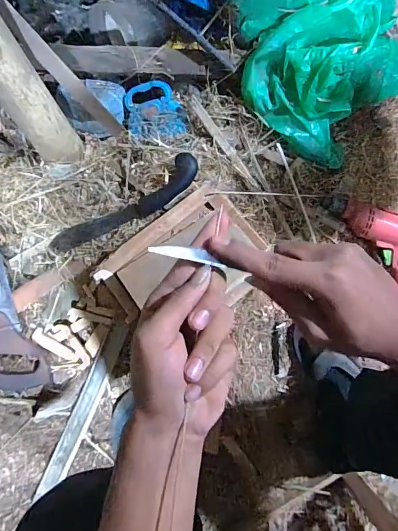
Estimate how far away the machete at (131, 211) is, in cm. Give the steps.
Edge pixels: (56, 253), (196, 161)
True span ~ 33.3 cm
Apparent span = sqrt((196 - 56)**2 + (253 - 161)**2) = 168 px
Focal length ~ 380 px
Distance from the camera = focal length * true span / apparent span = 380 * 33.3 / 168 = 75.3 cm
